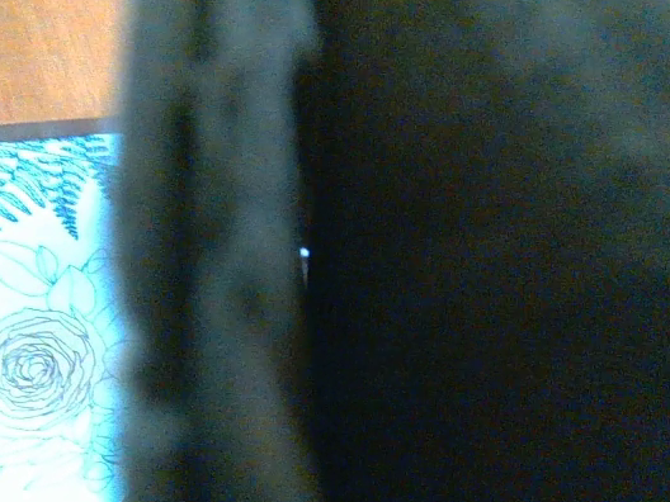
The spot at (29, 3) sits 15 centimetres from the camera.
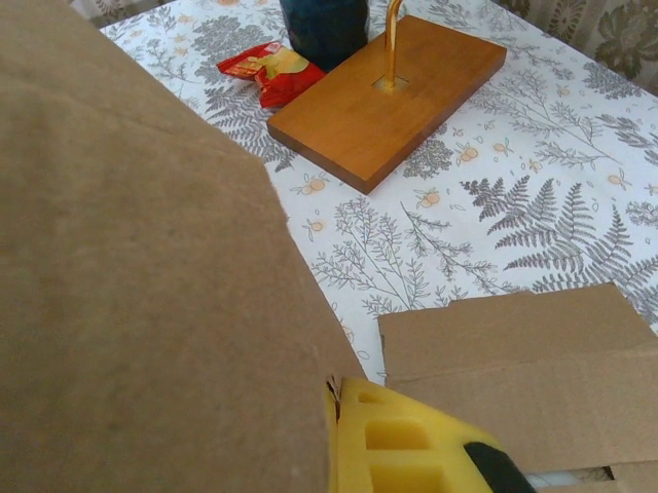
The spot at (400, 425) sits 7 centimetres from the camera.
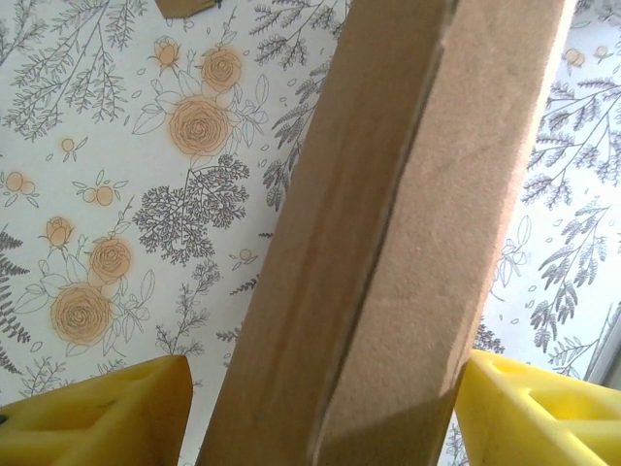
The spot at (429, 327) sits 7 centimetres from the camera.
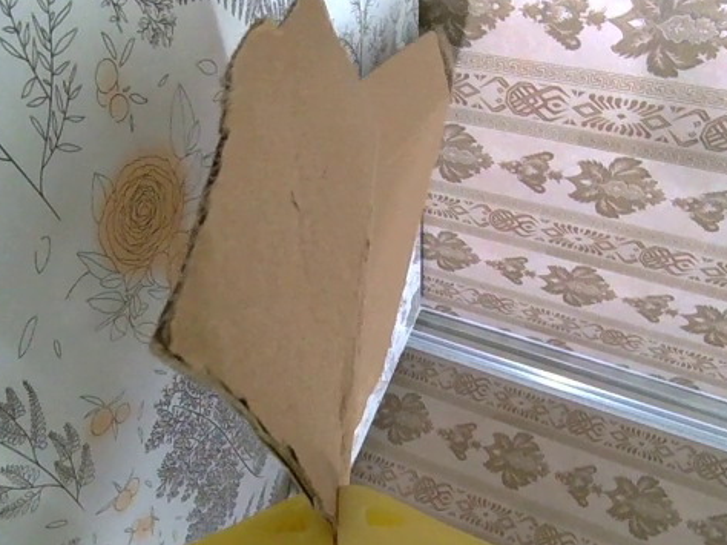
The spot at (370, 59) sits 36 centimetres from the camera.
